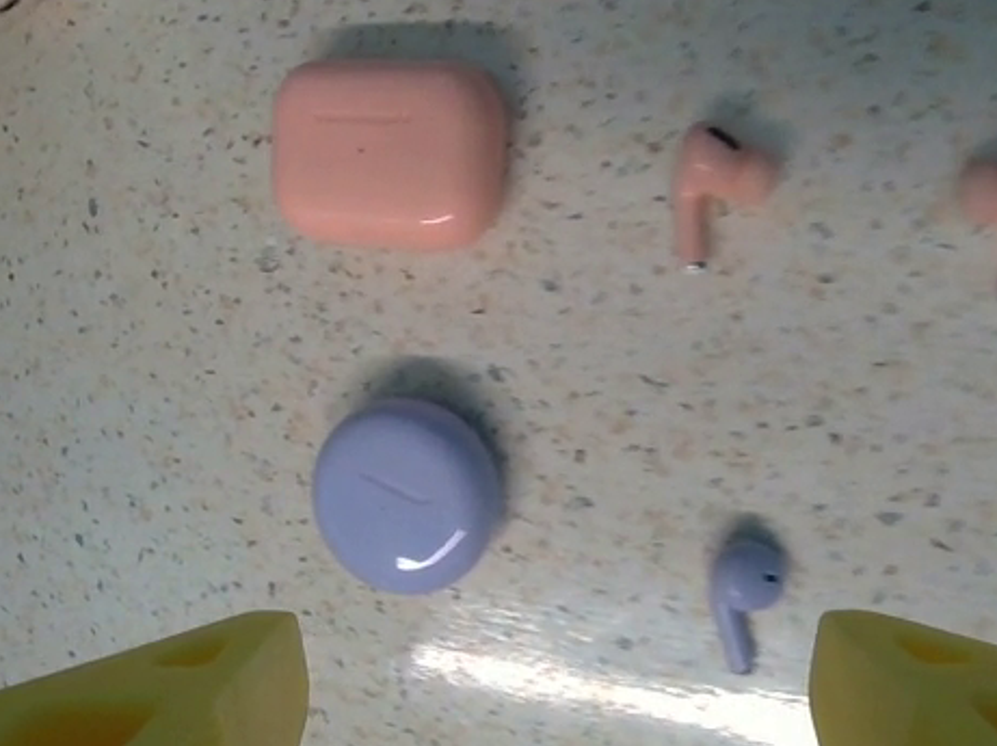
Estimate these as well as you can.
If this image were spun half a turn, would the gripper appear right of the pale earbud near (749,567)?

yes

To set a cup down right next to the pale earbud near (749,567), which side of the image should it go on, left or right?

right

